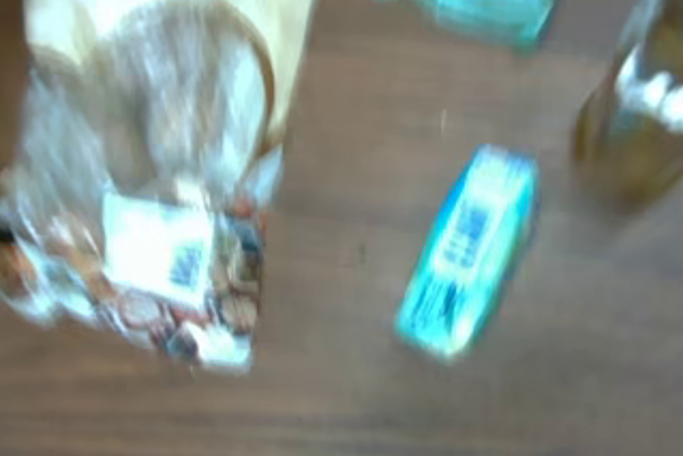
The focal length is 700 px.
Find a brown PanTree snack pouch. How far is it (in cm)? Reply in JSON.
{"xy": [114, 242], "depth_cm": 31.2}
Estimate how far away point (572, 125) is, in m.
0.287
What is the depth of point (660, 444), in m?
0.271
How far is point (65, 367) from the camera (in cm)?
35.3
